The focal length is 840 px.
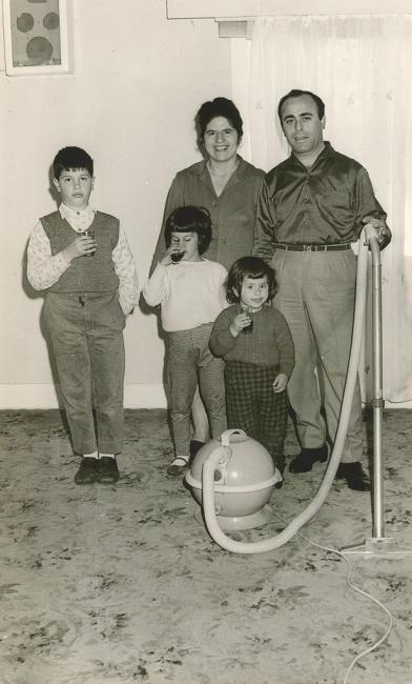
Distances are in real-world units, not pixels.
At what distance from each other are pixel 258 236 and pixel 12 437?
171 centimetres

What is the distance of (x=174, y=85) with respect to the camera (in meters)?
4.34

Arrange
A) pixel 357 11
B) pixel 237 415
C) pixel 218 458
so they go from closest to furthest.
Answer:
pixel 218 458, pixel 237 415, pixel 357 11

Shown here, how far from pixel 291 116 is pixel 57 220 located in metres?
0.99

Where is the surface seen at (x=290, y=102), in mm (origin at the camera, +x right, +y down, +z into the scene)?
(323, -911, 3199)

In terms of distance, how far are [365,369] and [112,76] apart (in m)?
2.02

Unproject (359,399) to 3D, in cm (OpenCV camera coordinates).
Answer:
(62, 23, 336)

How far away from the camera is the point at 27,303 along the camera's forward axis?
4.65 metres

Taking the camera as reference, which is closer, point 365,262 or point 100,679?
point 100,679

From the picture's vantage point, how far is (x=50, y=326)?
337cm

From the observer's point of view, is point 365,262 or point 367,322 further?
point 367,322

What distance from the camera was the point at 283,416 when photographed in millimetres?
3312

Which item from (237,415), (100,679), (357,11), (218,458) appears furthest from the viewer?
(357,11)

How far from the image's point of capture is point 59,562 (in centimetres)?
274

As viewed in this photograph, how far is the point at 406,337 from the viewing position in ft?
14.5

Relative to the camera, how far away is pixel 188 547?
282 centimetres

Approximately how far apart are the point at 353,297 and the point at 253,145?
1.28 metres

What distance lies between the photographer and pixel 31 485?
3488mm

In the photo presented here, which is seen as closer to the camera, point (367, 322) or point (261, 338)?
point (261, 338)

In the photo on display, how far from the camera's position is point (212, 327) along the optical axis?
3346mm

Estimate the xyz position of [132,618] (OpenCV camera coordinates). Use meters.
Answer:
(-0.21, 0.78, 2.36)

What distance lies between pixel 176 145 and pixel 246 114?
414 millimetres

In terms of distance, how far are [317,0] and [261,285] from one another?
1.69 metres
